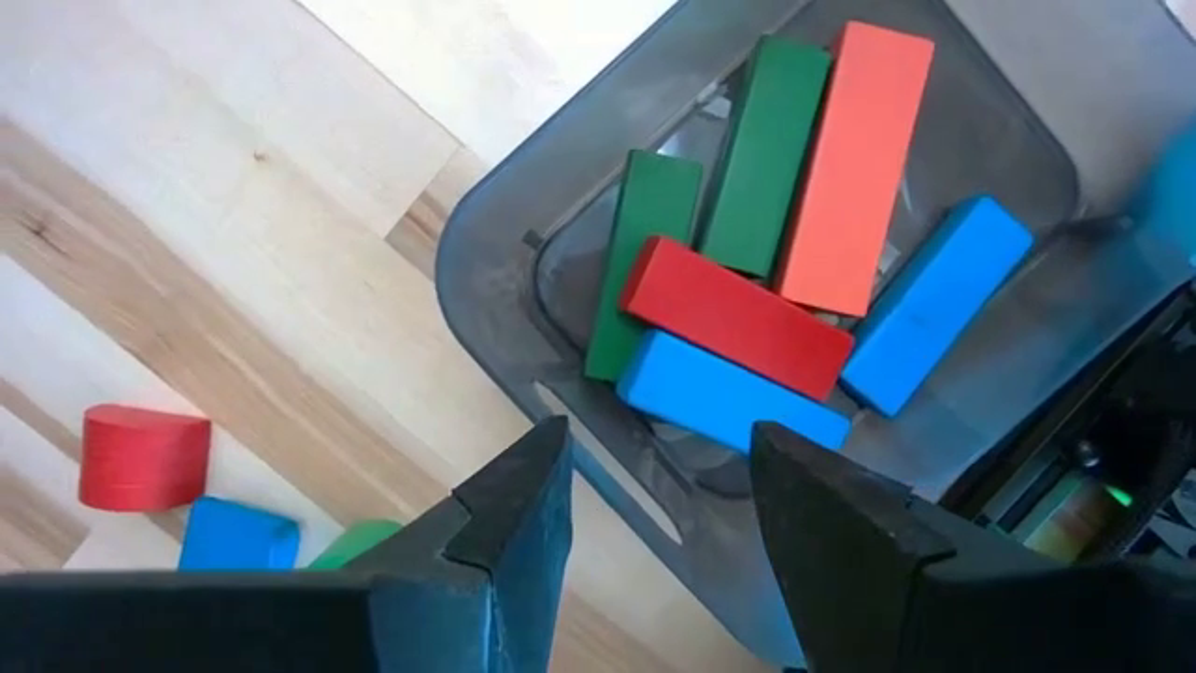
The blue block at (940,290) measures 0.026m across.
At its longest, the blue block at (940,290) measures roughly 0.075m.
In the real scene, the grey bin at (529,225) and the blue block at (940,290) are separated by 0.138m, point to point.
